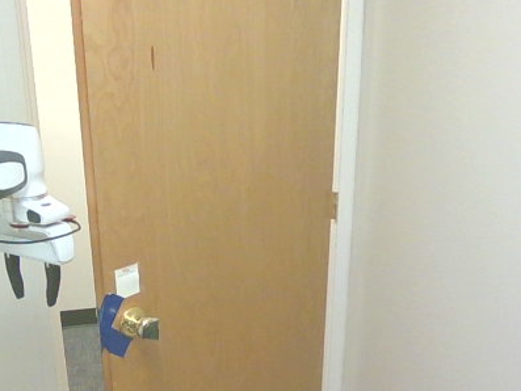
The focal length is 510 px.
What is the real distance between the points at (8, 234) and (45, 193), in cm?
11.5
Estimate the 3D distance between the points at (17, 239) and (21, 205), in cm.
9.0
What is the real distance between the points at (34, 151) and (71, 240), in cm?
17.1
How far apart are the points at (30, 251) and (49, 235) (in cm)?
6.9
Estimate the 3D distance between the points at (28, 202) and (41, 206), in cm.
2.4
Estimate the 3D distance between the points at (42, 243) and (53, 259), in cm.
3.5
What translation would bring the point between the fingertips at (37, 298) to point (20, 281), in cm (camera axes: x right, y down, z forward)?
-3.7, -3.4, 0.7
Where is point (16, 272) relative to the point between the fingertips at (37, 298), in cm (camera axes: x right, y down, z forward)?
-4.0, -5.3, -0.6
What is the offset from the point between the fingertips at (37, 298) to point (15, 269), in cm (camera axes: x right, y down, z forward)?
-4.1, -5.8, -1.0
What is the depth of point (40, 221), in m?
0.910
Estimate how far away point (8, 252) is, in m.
1.010
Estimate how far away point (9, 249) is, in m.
0.995
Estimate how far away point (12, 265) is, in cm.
101.6
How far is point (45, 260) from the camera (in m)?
0.966
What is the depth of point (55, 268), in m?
0.977
